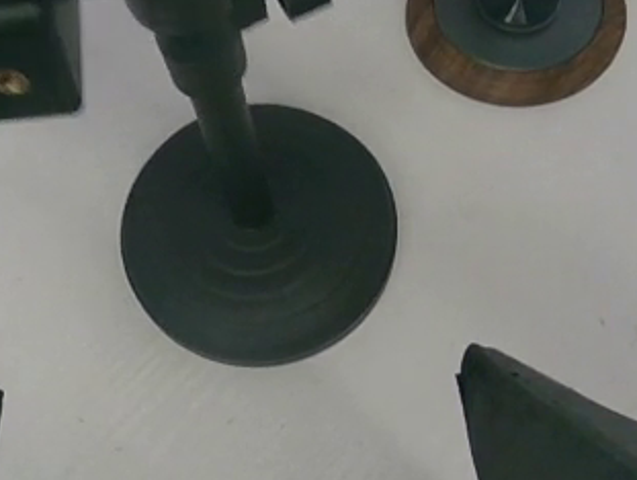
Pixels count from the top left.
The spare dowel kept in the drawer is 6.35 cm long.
Q: Quick one: how much further out is the black stand near (259, 243) than pixel (211, 78)? Use a full sentence.
A: Compared with pixel (211, 78), the black stand near (259, 243) is farther from the lens by 0.099 m.
Q: Please tell me the depth of the wood-base stand near (515, 9) as seen from the camera. Tell me briefly.
A: The depth of the wood-base stand near (515, 9) is 0.353 m.
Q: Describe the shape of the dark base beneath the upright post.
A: It is a flat, round disc.
Q: Pixel (211, 78) to pixel (87, 181), how far? Tell me briefly.
A: Between pixel (211, 78) and pixel (87, 181), the distance is 0.149 m.
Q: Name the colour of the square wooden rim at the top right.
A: The wooden rim at the top right is brown, but it is round rather than square.
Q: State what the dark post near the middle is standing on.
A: a dark flat base
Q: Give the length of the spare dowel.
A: The spare dowel is 6.35 cm long.
